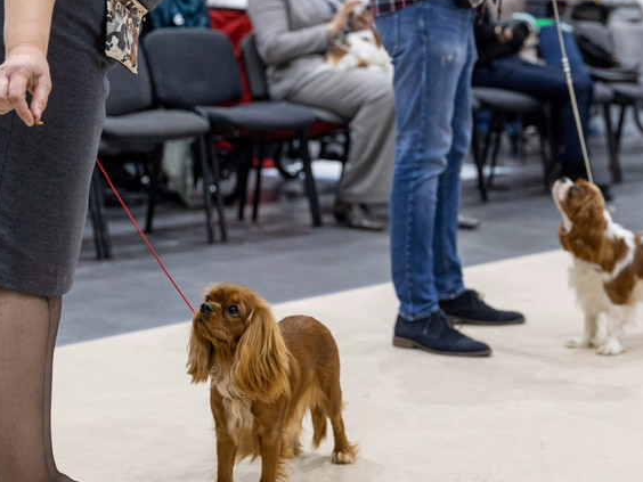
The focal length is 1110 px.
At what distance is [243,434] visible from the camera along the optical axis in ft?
6.69

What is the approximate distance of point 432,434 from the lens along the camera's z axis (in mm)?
2537

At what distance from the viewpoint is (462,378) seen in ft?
9.79

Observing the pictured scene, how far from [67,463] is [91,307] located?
1604mm

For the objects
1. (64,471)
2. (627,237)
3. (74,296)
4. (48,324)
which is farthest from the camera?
(74,296)

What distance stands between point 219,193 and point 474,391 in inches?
103

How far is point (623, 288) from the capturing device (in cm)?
327

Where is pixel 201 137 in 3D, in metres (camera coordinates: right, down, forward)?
(-0.56, -0.48, 5.20)

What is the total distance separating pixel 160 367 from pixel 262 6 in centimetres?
304

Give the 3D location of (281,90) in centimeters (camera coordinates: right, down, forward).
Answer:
(-21, -79, 585)

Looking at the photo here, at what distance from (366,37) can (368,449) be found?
3.77 meters

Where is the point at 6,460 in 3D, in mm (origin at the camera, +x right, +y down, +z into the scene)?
(-525, 367, 1858)

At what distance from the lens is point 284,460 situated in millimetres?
2134

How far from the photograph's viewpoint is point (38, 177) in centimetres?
178

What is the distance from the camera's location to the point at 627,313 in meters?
3.27

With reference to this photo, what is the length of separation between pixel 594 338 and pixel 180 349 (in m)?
1.24

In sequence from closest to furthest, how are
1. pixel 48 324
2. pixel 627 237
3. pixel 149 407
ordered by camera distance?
pixel 48 324
pixel 149 407
pixel 627 237

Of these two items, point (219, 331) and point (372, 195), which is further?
point (372, 195)

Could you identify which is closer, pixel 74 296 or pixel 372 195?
pixel 74 296

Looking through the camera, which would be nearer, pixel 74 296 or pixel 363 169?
pixel 74 296

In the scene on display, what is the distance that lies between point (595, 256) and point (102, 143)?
2609 millimetres

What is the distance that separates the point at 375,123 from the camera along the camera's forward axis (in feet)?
18.6

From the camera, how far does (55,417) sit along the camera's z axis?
8.76 feet
